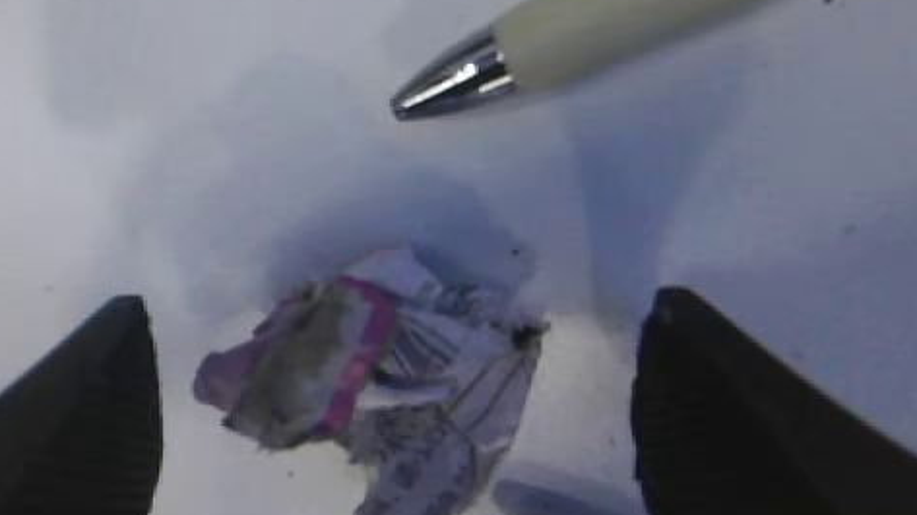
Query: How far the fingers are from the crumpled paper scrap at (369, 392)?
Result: Right now, the crumpled paper scrap at (369, 392) is 12 millimeters from the gripper tips.
